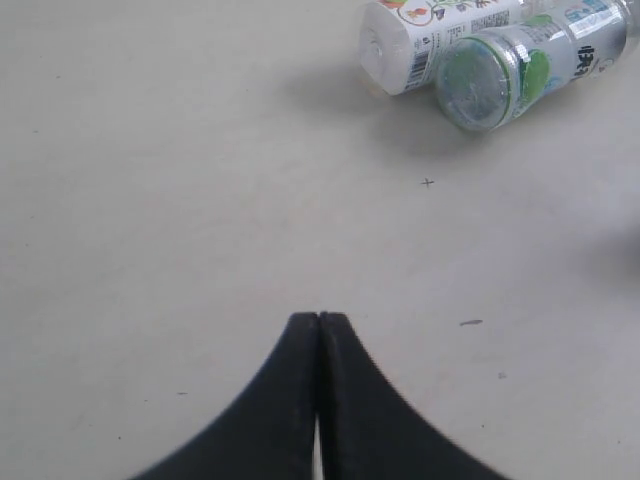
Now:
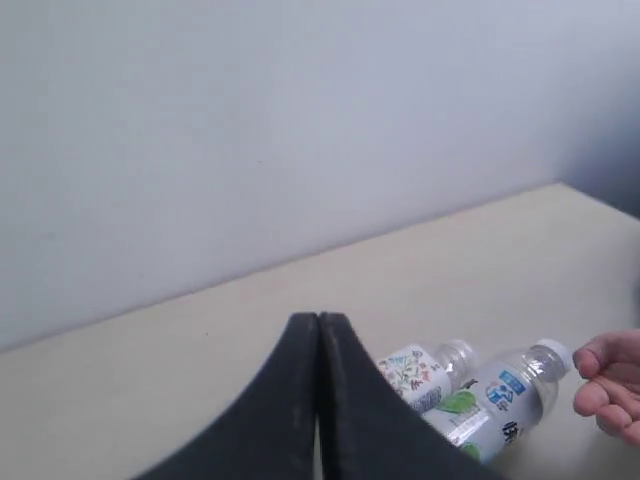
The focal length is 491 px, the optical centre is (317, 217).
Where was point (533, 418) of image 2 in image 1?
[613, 53]
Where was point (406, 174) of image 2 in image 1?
out of view
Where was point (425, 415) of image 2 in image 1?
[491, 28]
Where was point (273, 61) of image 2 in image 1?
out of view
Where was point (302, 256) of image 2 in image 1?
out of view
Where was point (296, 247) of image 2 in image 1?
out of view
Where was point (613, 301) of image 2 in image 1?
out of view
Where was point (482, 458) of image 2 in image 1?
[550, 75]
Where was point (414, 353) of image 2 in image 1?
out of view
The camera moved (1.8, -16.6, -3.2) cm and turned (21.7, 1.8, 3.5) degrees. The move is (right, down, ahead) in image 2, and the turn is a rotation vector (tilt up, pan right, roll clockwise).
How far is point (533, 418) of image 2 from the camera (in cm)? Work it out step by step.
Same point in image 1: (613, 53)
Lens distortion: small
With the camera's turn undone = (613, 53) rotated by (-21.7, -1.8, -3.5) degrees = (572, 230)
Shift in y = 230 - 418 = -188 px
Pixels from centre = 230 - 217 = 13 px
Depth = (focal length · move down - pixels from centre · move ahead) / shift = (491 · (-16.6) - 13 · (-3.2)) / (-188) = (-8150.6 - (-41.6)) / (-188) = -8109 / (-188) = 43.1 cm
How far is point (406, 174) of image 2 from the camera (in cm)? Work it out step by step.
Same point in image 1: out of view, so can't triangulate
Depth ≈ 72.3 cm
